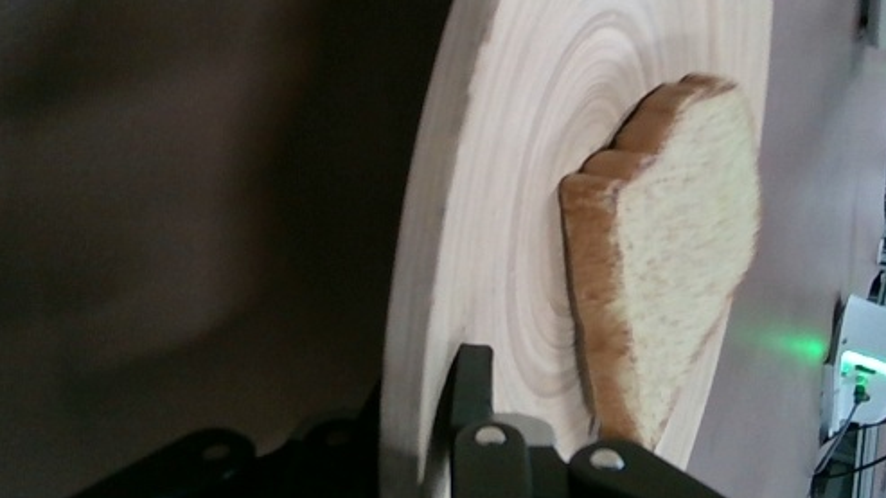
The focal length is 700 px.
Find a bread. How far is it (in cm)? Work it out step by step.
Position in the image: (673, 249)
Edges: (649, 93), (680, 394)
Size in pixels = sqrt((680 - 649)^2 + (394 - 93)^2) = 303 px
True size: about 12.1 cm
Depth = focal length * true size / size in pixels = 700 * 12.1 / 303 = 28.0 cm
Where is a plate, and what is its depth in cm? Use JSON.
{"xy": [619, 69], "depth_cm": 24.4}
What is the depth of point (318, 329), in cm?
17.5
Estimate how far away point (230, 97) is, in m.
0.148
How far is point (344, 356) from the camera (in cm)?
18.4
